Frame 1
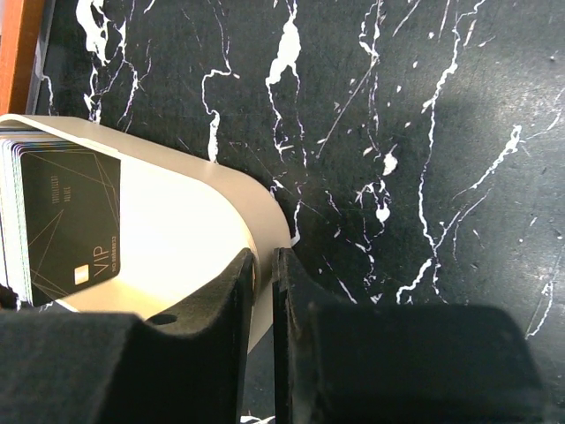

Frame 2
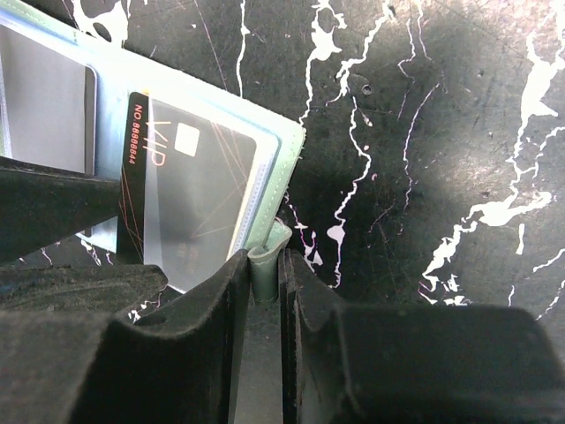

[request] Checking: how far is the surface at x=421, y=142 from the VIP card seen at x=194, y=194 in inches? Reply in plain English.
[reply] Best guess: 3.5 inches.
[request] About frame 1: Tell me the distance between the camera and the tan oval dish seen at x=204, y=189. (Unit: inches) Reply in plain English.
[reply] Around 5.3 inches.
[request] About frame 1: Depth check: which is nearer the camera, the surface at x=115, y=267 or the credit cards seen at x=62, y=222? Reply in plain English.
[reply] Closer: the credit cards seen at x=62, y=222
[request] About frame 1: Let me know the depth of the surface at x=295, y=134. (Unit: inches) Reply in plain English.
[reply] It's roughly 6.4 inches from the lens.
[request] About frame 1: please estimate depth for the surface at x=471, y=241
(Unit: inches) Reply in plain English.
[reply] Somewhere near 5.6 inches.
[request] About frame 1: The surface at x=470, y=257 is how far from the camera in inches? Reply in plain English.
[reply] Looks like 5.7 inches.
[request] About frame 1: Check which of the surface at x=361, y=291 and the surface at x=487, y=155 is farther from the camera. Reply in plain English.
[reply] My answer is the surface at x=361, y=291.
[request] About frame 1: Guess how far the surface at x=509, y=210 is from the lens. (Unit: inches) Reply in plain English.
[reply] Depth: 5.3 inches.
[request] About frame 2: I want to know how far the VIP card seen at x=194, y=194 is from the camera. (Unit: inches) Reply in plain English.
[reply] That's 5.7 inches.
